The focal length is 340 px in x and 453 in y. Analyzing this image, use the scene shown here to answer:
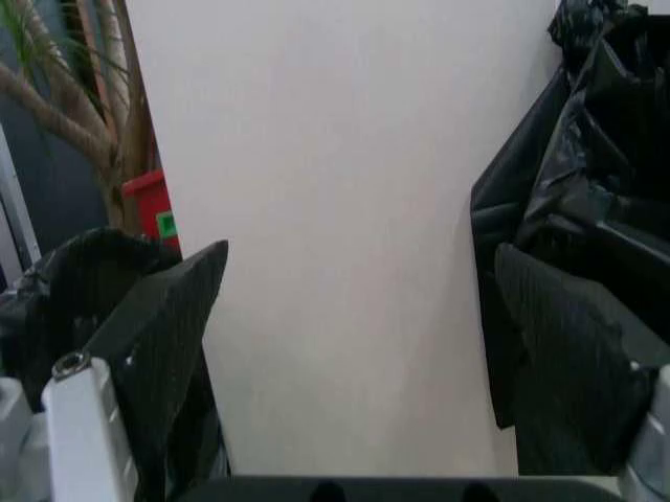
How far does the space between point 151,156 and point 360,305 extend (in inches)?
28.44

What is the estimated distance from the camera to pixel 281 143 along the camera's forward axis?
475mm

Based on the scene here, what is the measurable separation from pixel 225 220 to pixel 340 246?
175 mm

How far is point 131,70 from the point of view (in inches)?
35.82

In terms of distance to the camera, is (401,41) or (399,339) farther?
(399,339)

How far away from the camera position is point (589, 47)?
0.380 meters

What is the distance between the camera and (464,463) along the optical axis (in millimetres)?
532

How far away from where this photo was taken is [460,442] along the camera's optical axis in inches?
20.63

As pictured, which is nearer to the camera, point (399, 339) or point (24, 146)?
point (399, 339)

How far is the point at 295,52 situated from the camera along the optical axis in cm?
45.1

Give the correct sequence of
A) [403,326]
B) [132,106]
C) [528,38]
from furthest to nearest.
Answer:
[132,106] > [403,326] > [528,38]

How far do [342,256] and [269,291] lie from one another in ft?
0.396

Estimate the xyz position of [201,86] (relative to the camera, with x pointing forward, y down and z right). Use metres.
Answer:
(0.475, -0.176, -0.187)

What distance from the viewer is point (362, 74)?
445mm

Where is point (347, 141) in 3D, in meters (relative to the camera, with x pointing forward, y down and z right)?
(0.464, -0.114, 0.019)

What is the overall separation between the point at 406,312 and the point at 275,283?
0.198 meters

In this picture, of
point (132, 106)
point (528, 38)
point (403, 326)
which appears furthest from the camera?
point (132, 106)

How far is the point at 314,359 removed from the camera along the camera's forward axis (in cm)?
52.7

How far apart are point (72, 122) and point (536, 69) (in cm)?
100.9

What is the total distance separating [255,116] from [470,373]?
42.0cm

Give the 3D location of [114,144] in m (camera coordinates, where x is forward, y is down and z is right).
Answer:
(0.921, -0.222, -0.603)

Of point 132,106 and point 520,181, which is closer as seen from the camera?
point 520,181

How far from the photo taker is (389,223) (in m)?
0.475
